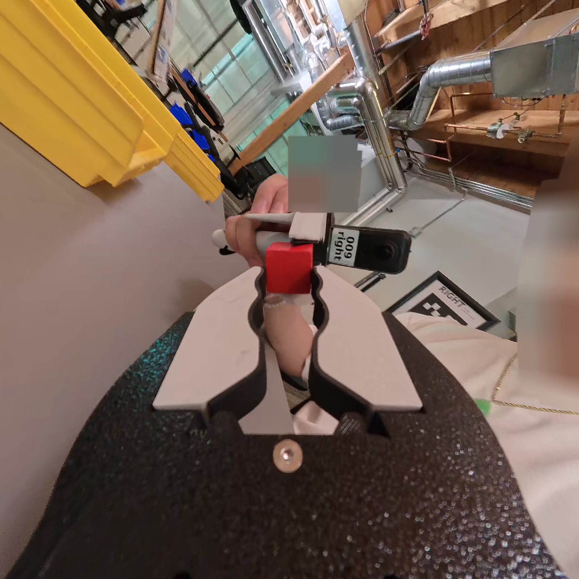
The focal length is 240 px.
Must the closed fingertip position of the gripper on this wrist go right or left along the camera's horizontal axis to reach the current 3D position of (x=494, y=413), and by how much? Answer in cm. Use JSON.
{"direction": "right", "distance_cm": 25.9}

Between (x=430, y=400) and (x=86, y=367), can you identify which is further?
(x=86, y=367)

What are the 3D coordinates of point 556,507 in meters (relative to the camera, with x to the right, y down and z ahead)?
(0.257, 0.210, 0.234)

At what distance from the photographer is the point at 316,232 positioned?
14.7 cm

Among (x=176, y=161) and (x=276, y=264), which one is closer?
(x=276, y=264)

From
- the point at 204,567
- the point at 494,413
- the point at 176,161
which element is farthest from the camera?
the point at 176,161

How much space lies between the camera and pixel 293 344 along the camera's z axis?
0.43 metres

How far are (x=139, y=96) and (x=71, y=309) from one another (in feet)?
1.24

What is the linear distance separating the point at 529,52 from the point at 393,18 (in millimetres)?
2469

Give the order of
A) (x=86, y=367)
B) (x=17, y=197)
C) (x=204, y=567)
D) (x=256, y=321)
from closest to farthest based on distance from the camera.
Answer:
(x=204, y=567), (x=256, y=321), (x=86, y=367), (x=17, y=197)

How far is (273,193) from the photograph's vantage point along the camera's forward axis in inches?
8.71

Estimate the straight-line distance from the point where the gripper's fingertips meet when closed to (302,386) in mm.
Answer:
504

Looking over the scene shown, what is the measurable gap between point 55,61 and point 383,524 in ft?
1.16

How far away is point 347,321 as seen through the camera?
8.8cm

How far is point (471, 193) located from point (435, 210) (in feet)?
1.46

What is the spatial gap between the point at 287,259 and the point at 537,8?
3.53 metres

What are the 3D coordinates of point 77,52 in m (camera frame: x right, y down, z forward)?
(-0.176, -0.196, 0.201)

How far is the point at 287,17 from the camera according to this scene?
402.2cm

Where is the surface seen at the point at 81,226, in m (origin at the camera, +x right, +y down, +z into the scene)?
(-0.194, -0.059, 0.227)

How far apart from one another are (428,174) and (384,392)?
460.2 centimetres

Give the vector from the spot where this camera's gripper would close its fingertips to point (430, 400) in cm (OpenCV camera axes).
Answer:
(3.7, 4.0, -8.0)

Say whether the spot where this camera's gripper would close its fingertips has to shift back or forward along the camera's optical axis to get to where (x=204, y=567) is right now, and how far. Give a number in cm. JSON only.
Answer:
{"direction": "back", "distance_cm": 10.6}

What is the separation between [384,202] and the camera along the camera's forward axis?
12.860ft

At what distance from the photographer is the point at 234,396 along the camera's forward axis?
0.07m

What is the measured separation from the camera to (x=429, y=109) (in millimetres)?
2625

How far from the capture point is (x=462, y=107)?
302.0cm

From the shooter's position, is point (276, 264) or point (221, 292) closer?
point (221, 292)
